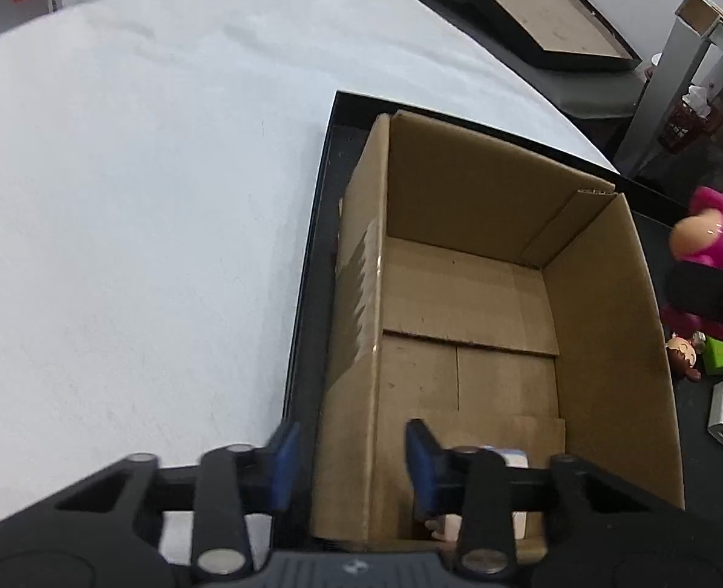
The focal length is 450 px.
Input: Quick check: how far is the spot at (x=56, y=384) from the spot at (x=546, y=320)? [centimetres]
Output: 30.4
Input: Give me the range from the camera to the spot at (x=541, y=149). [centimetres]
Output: 34.9
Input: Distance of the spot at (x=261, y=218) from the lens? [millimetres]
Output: 290
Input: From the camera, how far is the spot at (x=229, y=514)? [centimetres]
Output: 7.1
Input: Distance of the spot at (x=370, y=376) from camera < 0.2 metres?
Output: yes
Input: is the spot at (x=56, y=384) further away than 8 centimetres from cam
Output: yes
